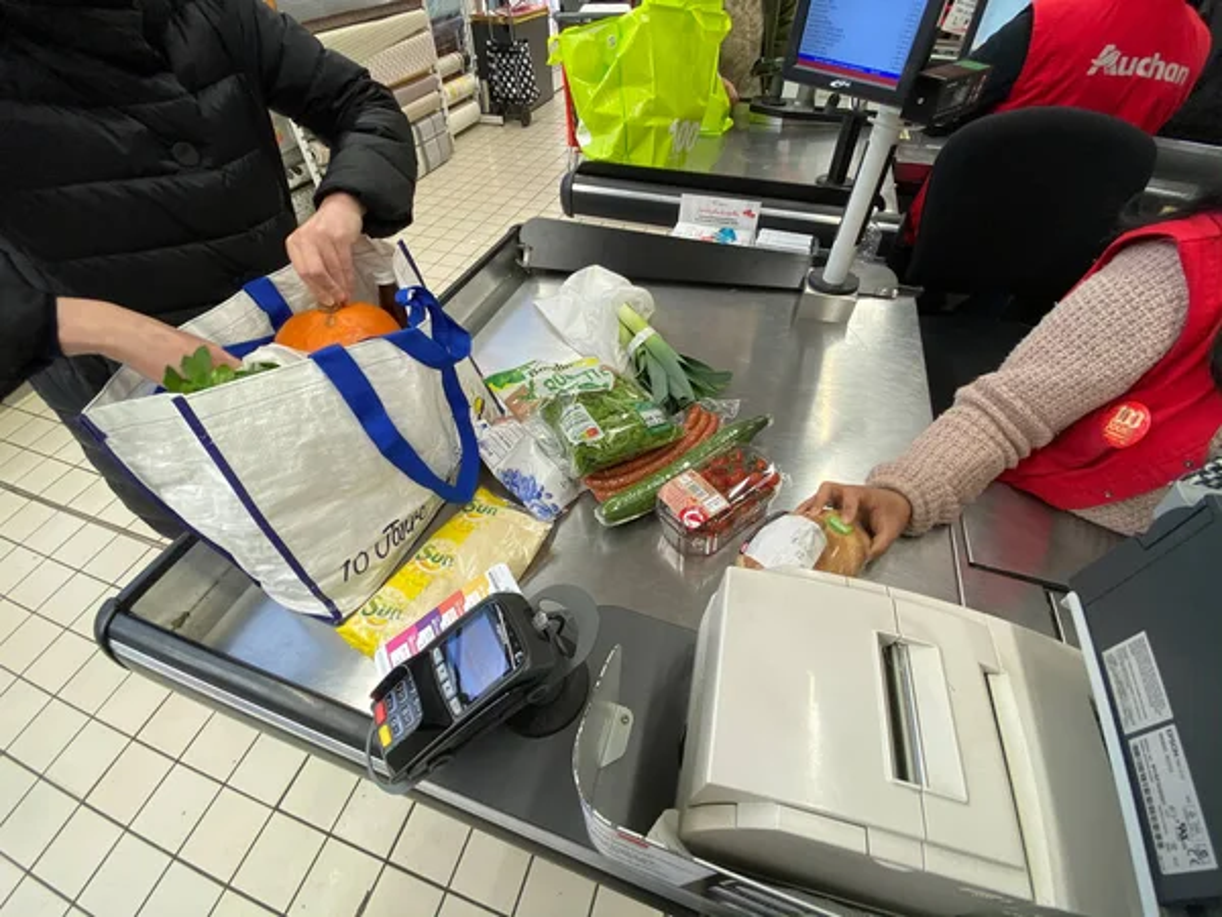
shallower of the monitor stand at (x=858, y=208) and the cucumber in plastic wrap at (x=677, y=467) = cucumber in plastic wrap
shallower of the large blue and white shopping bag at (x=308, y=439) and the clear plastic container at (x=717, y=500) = large blue and white shopping bag
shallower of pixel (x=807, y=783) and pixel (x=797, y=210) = pixel (x=807, y=783)
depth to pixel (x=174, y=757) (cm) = 156
